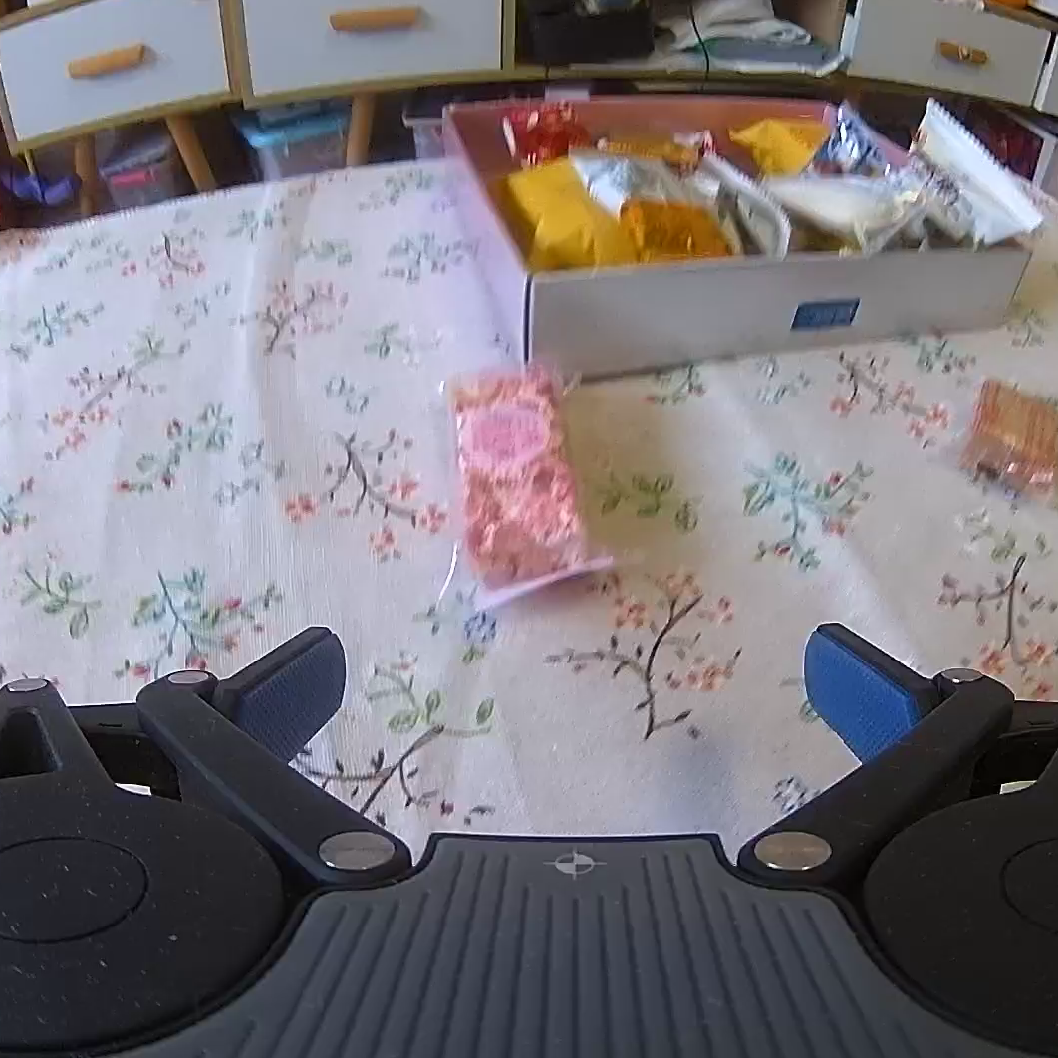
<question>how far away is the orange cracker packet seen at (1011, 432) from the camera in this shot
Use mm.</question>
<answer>Maybe 246 mm.</answer>
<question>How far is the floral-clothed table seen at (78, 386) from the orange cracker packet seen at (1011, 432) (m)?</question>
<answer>My estimate is 0.387 m.</answer>
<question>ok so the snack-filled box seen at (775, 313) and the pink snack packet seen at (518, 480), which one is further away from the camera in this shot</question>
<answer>The snack-filled box is the farther one.</answer>
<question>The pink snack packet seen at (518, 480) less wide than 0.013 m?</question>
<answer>no</answer>
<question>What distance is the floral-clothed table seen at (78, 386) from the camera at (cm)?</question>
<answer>Somewhere near 27.6 cm.</answer>
